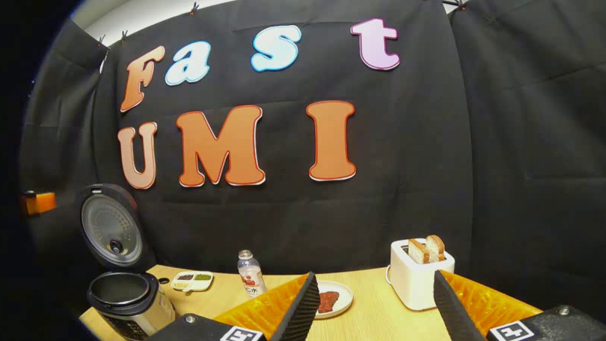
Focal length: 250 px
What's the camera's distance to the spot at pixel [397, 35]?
Maybe 0.794 metres.
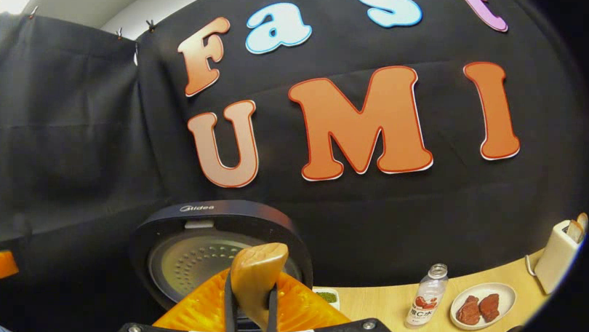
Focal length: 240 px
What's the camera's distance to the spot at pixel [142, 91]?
Maybe 0.901 metres.
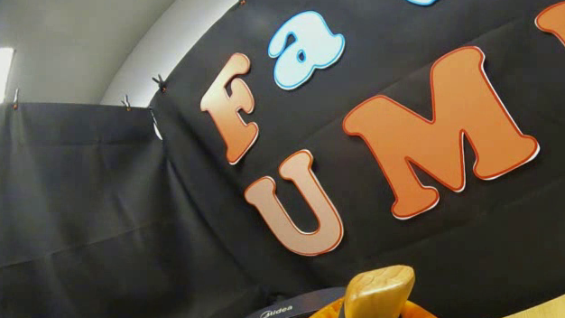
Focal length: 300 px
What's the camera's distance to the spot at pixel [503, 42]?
Maybe 0.439 metres.
